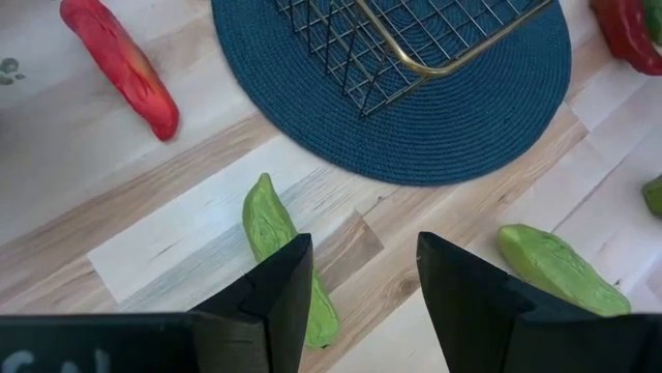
Input: If the gripper is at the image centre, which way, left or right, must it move in the image to reach the light green vegetable near x=543, y=259?
Output: right
Input: After giving the photo a quarter turn to the right, is the gripper above or below the light green vegetable near x=543, y=259?
Output: above
